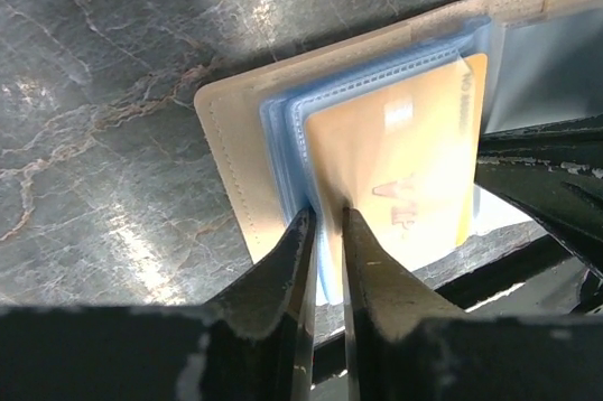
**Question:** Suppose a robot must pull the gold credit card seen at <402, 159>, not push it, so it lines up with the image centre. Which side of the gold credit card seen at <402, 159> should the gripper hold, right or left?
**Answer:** Left

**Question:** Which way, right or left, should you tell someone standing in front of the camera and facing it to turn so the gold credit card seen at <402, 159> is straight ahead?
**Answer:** Left

